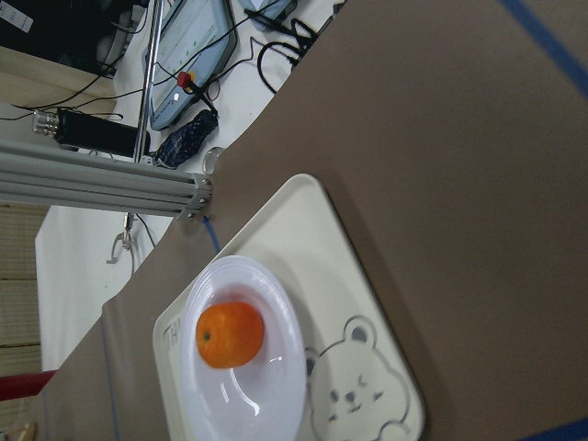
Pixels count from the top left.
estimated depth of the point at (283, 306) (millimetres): 438
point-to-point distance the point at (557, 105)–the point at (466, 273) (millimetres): 128
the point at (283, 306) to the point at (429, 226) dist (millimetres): 177
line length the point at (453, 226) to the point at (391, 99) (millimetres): 127
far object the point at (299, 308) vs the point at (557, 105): point at (299, 308)
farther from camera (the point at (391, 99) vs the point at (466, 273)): point at (391, 99)
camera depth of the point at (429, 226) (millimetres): 337
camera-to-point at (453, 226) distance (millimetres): 323
